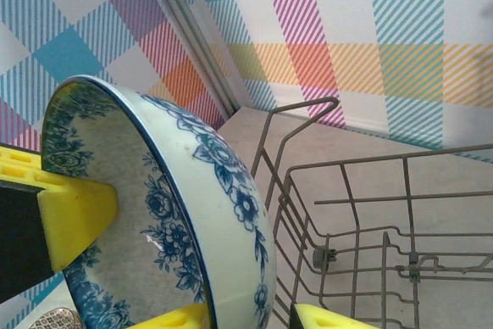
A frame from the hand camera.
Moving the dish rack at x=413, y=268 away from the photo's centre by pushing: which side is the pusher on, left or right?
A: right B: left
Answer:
B
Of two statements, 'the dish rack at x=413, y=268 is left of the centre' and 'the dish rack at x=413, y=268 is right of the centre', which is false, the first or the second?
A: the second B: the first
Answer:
B
